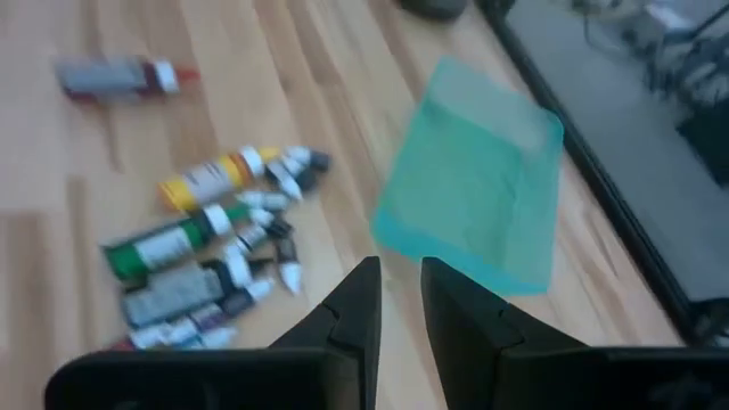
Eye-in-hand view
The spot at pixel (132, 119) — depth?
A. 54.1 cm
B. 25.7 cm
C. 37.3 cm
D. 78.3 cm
C. 37.3 cm

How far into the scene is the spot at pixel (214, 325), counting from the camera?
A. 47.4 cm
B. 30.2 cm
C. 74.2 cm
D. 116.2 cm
B. 30.2 cm

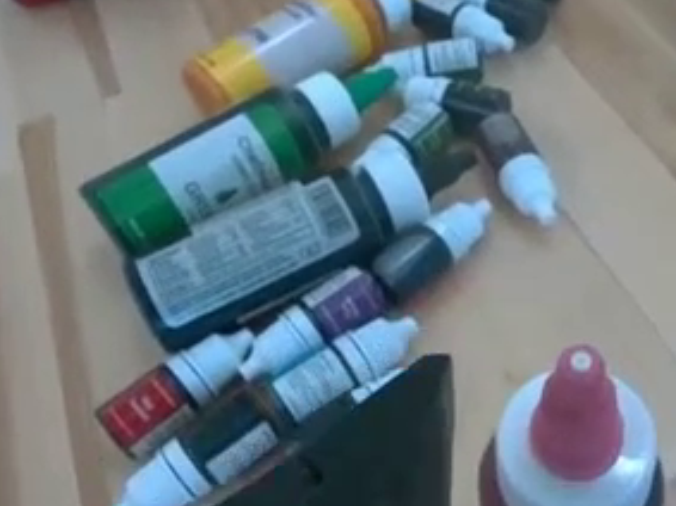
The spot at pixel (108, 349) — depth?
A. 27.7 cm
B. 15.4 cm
A. 27.7 cm

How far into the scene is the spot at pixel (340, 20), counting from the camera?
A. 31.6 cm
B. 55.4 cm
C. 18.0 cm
A. 31.6 cm

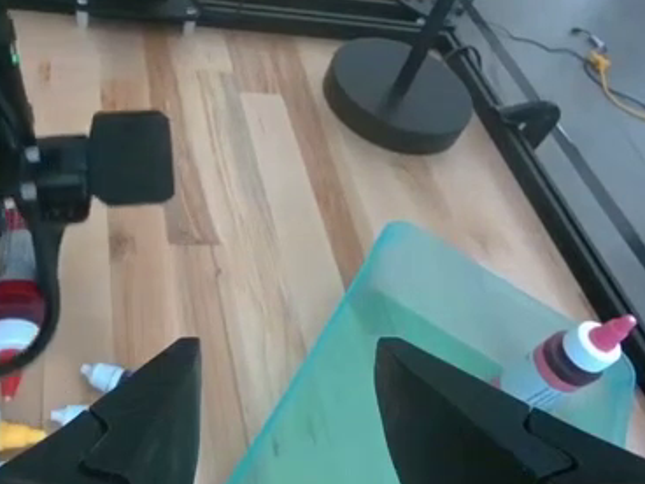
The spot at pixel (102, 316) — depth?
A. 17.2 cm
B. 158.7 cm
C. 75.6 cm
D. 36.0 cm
D. 36.0 cm

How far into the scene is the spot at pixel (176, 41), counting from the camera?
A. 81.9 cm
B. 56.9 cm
B. 56.9 cm

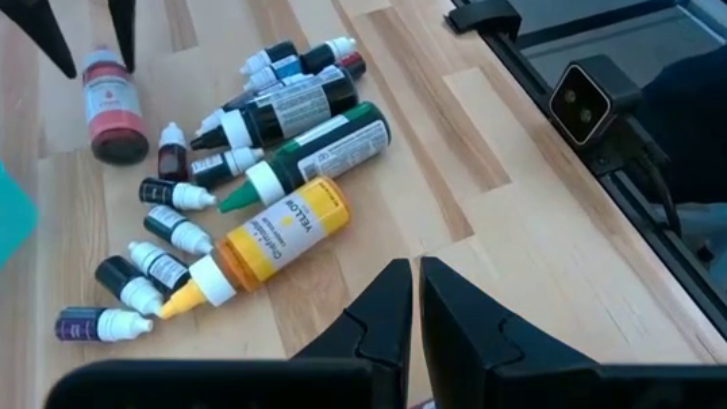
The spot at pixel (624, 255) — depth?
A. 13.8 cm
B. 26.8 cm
B. 26.8 cm

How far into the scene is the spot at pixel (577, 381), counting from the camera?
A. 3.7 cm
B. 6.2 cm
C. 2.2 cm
A. 3.7 cm

